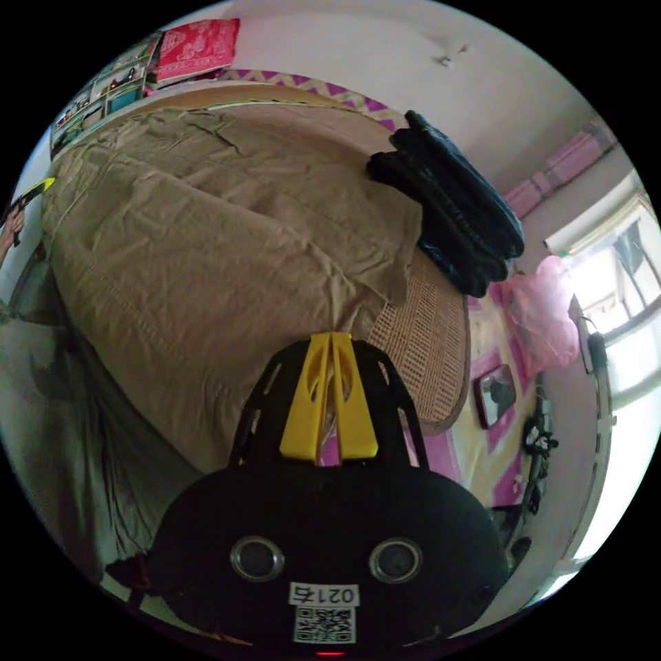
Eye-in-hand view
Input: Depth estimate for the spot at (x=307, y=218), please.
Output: 23.1 centimetres
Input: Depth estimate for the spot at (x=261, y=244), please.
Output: 19.6 centimetres
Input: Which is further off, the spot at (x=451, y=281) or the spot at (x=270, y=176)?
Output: the spot at (x=451, y=281)
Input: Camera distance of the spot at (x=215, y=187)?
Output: 19.4 centimetres
